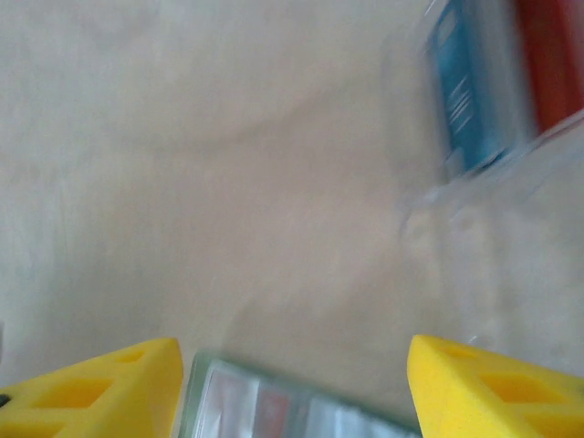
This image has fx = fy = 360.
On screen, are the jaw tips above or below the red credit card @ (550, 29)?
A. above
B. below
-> B
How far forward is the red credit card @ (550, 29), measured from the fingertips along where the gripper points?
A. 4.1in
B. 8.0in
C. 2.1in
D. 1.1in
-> A
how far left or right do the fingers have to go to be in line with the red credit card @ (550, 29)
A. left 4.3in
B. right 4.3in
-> B
